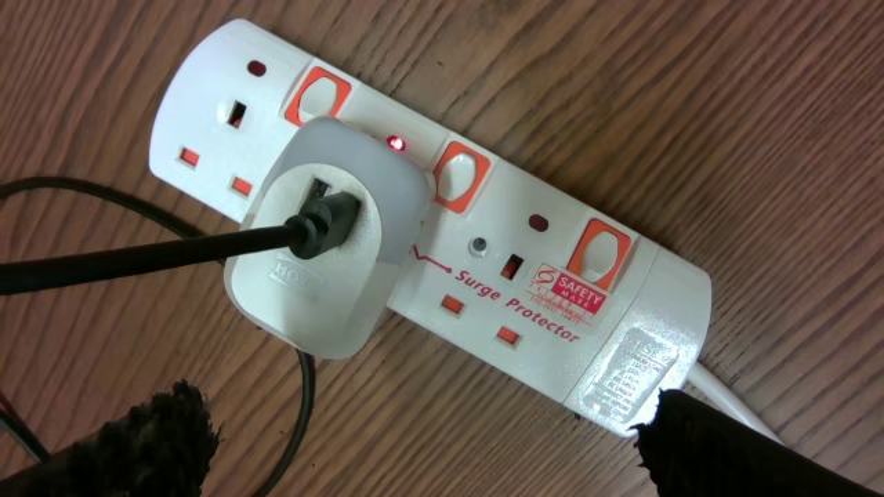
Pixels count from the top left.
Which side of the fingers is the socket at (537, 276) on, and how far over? 3.3 centimetres right, more or less.
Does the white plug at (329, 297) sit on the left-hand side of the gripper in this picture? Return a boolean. True
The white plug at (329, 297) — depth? Estimated at 12.7 centimetres.
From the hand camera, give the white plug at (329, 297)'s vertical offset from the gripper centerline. Around 0.5 centimetres up, I think.
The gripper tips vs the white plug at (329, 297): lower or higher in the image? In the image, the gripper tips appear lower than the white plug at (329, 297).
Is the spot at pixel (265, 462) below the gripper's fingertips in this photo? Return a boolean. True.
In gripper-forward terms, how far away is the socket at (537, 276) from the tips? 6.2 centimetres in the pointing direction.
